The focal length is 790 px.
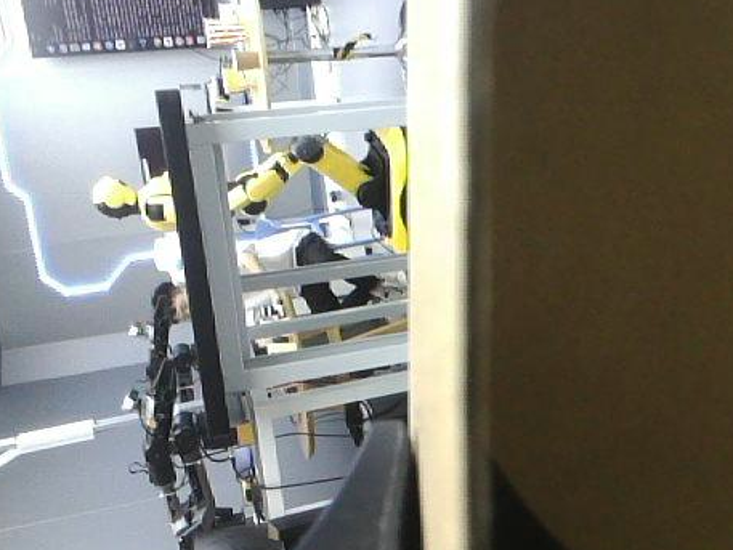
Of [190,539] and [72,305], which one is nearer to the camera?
[190,539]

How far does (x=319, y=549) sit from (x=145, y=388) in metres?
1.89

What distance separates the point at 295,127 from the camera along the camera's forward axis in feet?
4.96

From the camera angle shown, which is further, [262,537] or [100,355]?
[100,355]

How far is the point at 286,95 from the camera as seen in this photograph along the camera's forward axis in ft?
12.18

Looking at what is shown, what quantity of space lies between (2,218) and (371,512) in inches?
181.08

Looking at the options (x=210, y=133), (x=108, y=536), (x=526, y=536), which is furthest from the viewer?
(x=108, y=536)

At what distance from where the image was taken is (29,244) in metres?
4.34

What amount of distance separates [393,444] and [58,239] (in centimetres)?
455.5

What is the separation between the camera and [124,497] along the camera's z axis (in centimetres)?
359.1

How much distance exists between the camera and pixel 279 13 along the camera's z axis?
11.882 feet

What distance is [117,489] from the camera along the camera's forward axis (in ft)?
11.94

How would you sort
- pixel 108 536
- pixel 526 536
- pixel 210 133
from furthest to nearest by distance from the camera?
pixel 108 536 > pixel 210 133 > pixel 526 536

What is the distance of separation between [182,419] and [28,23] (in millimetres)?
2904

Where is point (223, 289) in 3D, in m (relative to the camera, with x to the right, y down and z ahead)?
(-0.282, 0.029, 1.595)

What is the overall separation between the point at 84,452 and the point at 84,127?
163.1cm

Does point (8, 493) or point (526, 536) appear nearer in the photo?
point (526, 536)

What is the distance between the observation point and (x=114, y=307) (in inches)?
178.11

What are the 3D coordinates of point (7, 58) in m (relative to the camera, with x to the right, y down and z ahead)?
(-1.744, -1.058, 4.010)

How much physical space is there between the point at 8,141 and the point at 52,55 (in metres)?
0.50

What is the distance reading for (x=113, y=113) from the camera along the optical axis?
416.6 centimetres

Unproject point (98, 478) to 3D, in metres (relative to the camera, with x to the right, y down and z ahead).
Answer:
(-1.211, 0.927, 3.721)

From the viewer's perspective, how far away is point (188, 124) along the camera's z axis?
58.57 inches
